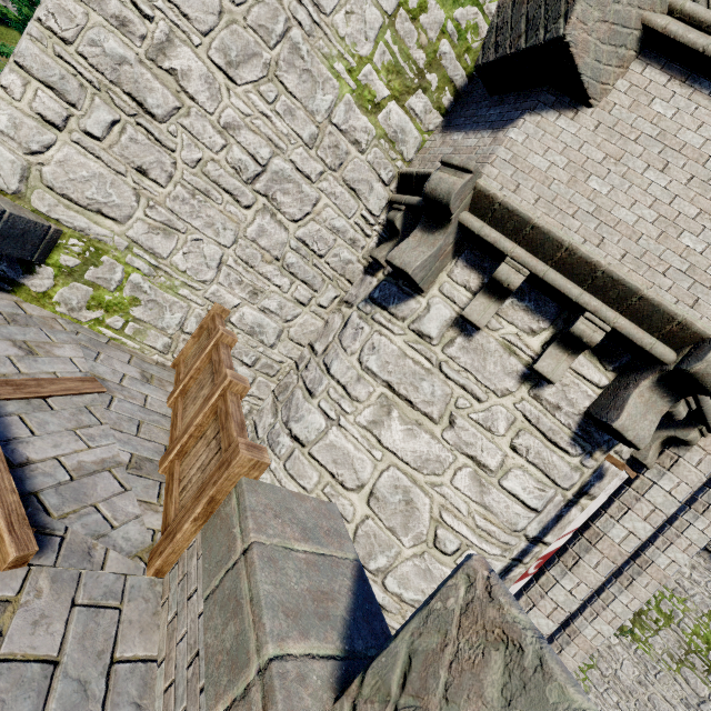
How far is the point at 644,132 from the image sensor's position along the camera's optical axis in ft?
12.4

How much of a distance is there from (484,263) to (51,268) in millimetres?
5422

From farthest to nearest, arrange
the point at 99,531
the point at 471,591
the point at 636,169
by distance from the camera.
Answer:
the point at 636,169, the point at 99,531, the point at 471,591

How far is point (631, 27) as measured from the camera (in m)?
3.64

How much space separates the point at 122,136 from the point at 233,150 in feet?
4.00

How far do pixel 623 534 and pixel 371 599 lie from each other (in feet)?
14.9

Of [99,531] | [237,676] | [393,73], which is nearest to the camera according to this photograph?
[237,676]

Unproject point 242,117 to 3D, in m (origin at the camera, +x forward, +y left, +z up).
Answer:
(4.45, 1.41, 2.98)

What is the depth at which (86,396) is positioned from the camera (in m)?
3.73

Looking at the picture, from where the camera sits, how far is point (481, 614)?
1348 millimetres

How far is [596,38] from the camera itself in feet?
11.6

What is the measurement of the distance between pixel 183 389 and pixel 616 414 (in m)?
5.10

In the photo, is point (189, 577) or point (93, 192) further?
point (93, 192)

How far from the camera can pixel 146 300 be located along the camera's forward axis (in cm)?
493

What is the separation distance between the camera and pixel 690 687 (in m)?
20.3

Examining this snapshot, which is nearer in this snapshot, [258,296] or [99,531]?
[99,531]

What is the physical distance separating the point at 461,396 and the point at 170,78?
16.7ft

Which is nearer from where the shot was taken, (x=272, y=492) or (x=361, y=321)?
(x=272, y=492)

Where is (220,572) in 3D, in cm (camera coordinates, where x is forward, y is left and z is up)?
(220, 84, -134)

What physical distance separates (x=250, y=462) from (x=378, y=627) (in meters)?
1.32

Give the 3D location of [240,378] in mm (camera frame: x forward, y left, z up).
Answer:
(3543, 1146, -227)

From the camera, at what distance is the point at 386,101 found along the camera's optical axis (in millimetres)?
4980

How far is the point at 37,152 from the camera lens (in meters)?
3.89
